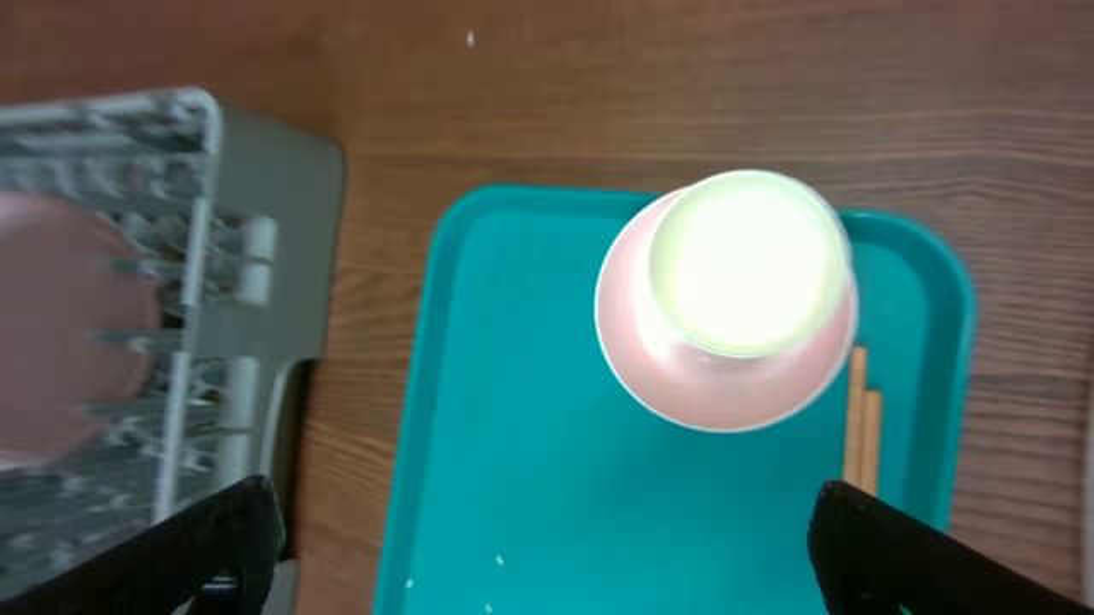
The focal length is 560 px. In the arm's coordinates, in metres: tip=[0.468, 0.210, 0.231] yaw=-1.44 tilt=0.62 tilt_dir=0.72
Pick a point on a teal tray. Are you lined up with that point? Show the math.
Teal tray: pixel (578, 509)
Spot straight below the gripper: (687, 405)
Gap right in the image ≈ -0.072 m
Gap up in the image ≈ -0.070 m
Image right, in the arm's axes = (cos(yaw), sin(yaw)) = (cos(-1.44), sin(-1.44)) = (0.130, -0.991)
Image up, in the arm's axes = (-sin(yaw), cos(yaw)) = (0.991, 0.130)
Move = gap right × image right + gap up × image up = -0.072 × (0.130, -0.991) + (-0.070) × (0.991, 0.130) = (-0.079, 0.062) m
New position = tip + move = (0.468, 0.210) + (-0.079, 0.062) = (0.389, 0.272) m
Distance to move = √((-0.079)² + 0.062²) = 0.100 m
Lined up (within 0.02 m)? 0.100 ≥ 0.02, so no
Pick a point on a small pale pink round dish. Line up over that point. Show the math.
Small pale pink round dish: pixel (70, 299)
Spot straight below the gripper: (687, 405)
Gap right in the image ≈ -0.397 m
Gap up in the image ≈ 0.055 m
Image right, in the arm's axes = (cos(yaw), sin(yaw)) = (cos(-1.44), sin(-1.44)) = (0.130, -0.991)
Image up, in the arm's axes = (-sin(yaw), cos(yaw)) = (0.991, 0.130)
Move = gap right × image right + gap up × image up = -0.397 × (0.130, -0.991) + 0.055 × (0.991, 0.130) = (0.003, 0.401) m
New position = tip + move = (0.468, 0.210) + (0.003, 0.401) = (0.471, 0.611) m
Distance to move = √(0.003² + 0.401²) = 0.401 m
Lined up before the move (within 0.02 m)? 0.401 ≥ 0.02, so no
